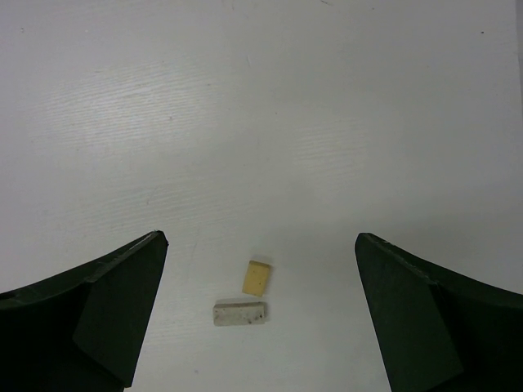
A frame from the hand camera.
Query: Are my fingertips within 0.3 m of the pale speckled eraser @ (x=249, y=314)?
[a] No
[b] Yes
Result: [b]
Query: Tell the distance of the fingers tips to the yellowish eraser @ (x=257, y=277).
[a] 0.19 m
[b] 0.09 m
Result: [a]
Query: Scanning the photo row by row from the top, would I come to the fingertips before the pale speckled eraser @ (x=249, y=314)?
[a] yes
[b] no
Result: [a]
